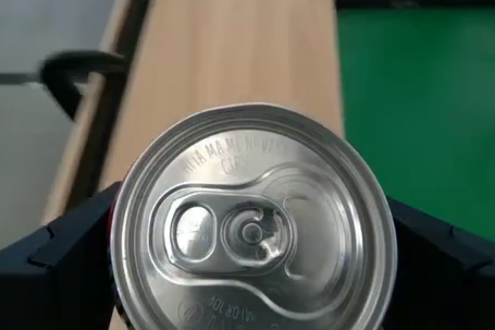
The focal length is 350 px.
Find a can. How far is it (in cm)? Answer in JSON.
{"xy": [252, 246], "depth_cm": 8.4}
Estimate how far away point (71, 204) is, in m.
0.316
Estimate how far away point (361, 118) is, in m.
0.354
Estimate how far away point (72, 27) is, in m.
1.751
